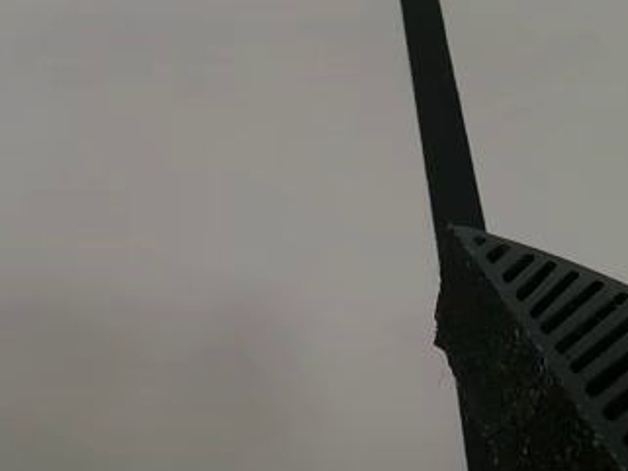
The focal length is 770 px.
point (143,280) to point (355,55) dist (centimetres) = 20.1
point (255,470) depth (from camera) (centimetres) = 29.3
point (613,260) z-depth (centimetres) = 38.1
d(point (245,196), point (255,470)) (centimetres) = 14.4
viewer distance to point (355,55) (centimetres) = 46.4
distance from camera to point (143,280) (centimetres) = 34.6
